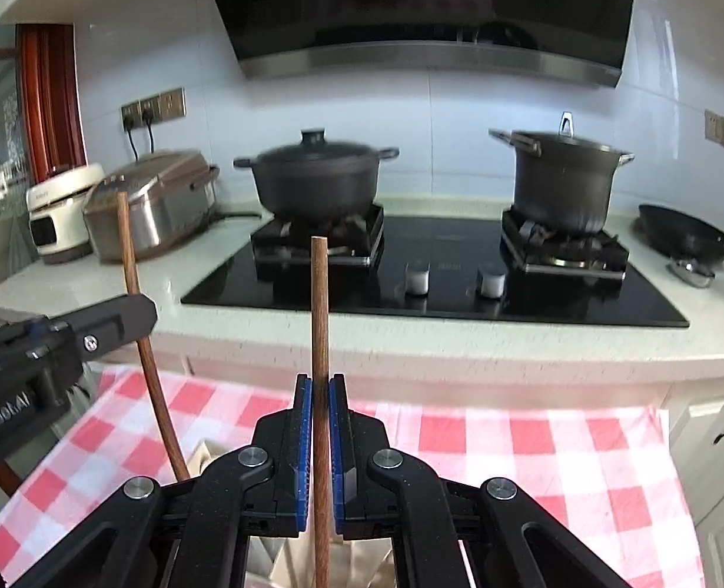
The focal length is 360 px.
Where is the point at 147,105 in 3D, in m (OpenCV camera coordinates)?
(-0.632, -0.581, 0.852)

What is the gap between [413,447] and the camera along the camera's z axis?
15.03 inches

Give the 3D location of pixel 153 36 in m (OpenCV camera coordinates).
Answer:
(-0.591, -0.780, 0.747)

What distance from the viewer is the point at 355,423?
0.098 metres

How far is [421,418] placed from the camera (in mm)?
422

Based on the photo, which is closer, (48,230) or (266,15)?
(266,15)

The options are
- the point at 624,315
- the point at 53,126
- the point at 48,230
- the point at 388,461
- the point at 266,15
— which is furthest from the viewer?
the point at 53,126

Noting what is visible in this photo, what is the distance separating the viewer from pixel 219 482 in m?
0.067

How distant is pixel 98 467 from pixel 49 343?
390 millimetres

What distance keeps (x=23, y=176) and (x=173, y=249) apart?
31.39 inches

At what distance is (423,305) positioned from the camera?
471 mm

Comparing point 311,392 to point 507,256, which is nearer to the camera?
point 311,392

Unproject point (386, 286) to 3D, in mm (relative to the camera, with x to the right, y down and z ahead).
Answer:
(35, -10, 522)

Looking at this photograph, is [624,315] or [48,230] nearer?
[624,315]

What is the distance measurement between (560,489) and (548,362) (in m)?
0.142

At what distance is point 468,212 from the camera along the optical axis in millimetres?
850

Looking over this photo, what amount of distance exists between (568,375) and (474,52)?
65.8 cm

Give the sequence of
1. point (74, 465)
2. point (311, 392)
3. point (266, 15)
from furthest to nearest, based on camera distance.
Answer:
point (266, 15)
point (74, 465)
point (311, 392)

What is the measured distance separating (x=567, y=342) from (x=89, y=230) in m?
0.906

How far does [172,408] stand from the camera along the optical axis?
0.434 metres

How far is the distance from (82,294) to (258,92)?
658mm

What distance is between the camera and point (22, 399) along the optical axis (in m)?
0.059

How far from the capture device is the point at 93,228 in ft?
2.056
